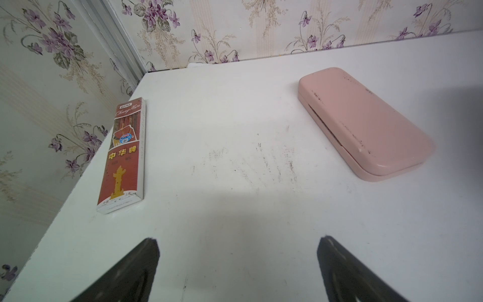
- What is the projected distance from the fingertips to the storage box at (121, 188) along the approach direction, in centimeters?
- Approximately 10.1 cm
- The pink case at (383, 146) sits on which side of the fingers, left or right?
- Right
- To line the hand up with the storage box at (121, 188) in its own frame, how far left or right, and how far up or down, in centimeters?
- 14.1 cm left, then 4.4 cm down
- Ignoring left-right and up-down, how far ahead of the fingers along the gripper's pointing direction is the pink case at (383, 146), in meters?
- Approximately 0.091 m
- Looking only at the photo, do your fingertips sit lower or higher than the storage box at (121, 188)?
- Lower
